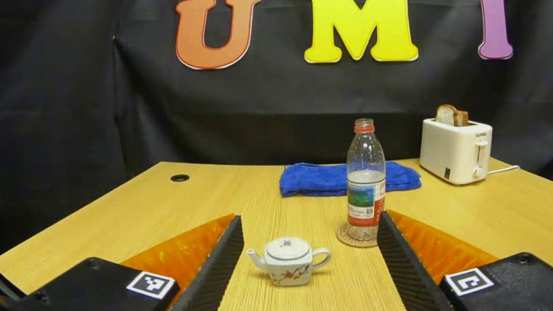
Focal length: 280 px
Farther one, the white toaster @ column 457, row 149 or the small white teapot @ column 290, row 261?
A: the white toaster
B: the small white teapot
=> A
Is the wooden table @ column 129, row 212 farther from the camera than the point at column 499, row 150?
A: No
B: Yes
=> A
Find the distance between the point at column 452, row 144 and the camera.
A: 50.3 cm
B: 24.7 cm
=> A
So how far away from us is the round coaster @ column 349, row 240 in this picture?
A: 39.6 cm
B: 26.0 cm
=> A
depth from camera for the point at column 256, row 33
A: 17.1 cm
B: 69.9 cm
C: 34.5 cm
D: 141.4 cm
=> B
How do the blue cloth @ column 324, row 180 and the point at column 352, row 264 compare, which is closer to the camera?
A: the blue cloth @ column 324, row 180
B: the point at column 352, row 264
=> B
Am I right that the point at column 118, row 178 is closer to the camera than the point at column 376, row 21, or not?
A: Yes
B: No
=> B
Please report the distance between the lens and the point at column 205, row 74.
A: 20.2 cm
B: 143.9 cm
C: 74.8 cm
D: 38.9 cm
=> C
